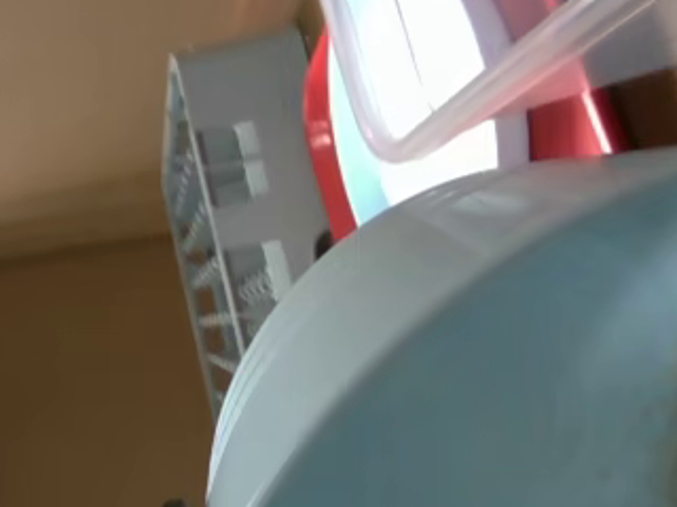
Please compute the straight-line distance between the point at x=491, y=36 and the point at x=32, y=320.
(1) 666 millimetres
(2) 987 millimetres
(2) 987 millimetres
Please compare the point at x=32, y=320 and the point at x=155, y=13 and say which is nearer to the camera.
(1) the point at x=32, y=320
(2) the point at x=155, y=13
(2) the point at x=155, y=13
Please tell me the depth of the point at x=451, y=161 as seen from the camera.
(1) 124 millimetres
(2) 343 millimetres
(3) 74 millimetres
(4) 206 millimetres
(2) 343 millimetres
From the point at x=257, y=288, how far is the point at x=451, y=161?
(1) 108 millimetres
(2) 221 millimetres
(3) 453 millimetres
(2) 221 millimetres
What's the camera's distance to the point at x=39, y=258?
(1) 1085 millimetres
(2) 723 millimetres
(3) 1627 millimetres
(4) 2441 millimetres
(1) 1085 millimetres
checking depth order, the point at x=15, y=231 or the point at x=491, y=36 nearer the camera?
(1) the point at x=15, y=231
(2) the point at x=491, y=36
(2) the point at x=491, y=36
